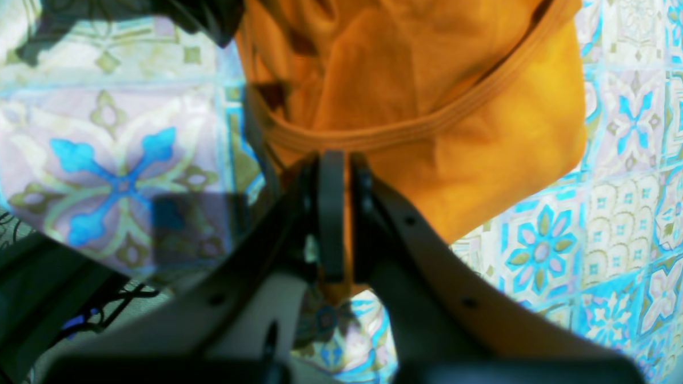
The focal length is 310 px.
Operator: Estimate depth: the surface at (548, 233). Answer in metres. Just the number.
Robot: 0.237
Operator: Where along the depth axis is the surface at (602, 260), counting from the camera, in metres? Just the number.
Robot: 0.267
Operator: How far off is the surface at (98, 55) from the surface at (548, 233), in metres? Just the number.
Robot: 0.292
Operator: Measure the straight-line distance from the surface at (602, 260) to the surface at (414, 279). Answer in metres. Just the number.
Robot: 0.292
